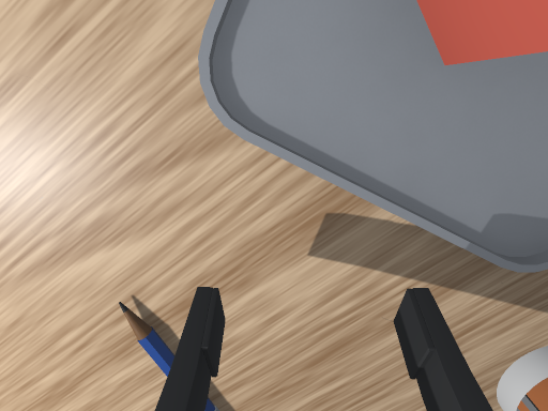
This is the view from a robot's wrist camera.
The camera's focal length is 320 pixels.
Q1. how far left-right is the pencil at column 154, row 346 relative to the hand
A1. 7.3 cm left, more or less.

Q2. remaining fingertip advance to the pencil at column 154, row 346?
A2. 1.3 cm in the pointing direction.

Q3. What is the separation between the fingertips and the spot at column 189, row 245?
A3. It measures 6.8 cm.

Q4. Measured only along the gripper's pointing direction, how far away from the fingertips is the spot at column 422, row 196?
A4. Still 4.8 cm.

Q5. fingers to the spot at column 4, row 61 how far
A5. 14.8 cm.

